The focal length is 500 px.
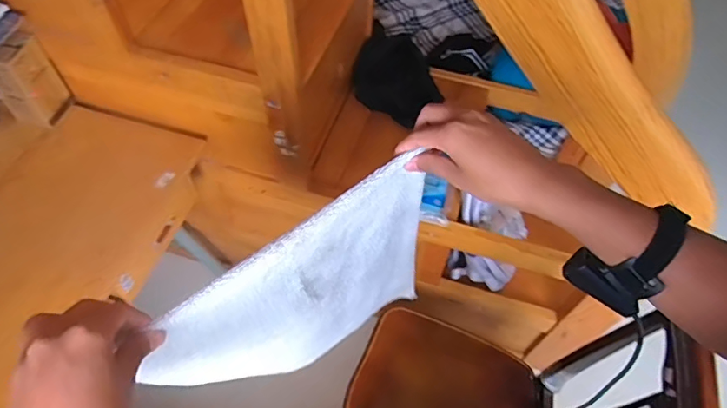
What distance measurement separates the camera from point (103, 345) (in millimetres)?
340

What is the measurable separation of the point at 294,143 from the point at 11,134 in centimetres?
60.4

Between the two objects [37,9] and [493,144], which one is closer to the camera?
[493,144]

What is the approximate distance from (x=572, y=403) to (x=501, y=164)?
83.0 centimetres

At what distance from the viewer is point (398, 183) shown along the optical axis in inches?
19.96

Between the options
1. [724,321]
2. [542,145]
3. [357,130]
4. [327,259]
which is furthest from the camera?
[542,145]

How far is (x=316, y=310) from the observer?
0.591 meters

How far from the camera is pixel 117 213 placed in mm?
976

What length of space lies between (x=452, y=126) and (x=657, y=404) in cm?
57.2

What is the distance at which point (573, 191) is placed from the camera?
416 millimetres

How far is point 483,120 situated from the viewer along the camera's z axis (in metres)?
0.436

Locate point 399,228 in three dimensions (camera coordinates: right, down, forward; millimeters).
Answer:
(43, 30, 599)

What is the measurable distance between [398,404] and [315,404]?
1.735ft

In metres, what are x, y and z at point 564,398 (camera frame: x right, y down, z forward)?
(0.428, 0.415, 1.060)

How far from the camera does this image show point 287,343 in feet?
2.034

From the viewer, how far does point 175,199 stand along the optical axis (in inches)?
40.70

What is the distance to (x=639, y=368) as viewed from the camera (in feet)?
2.592

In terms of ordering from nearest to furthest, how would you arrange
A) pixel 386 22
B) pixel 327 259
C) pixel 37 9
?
1. pixel 327 259
2. pixel 37 9
3. pixel 386 22

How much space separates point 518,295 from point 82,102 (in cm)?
113.2

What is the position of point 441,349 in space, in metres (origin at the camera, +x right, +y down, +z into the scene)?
(0.172, 0.318, 1.093)

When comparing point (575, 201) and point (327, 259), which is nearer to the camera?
point (575, 201)

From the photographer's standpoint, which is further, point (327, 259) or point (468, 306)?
point (468, 306)

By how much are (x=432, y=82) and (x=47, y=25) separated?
2.893ft
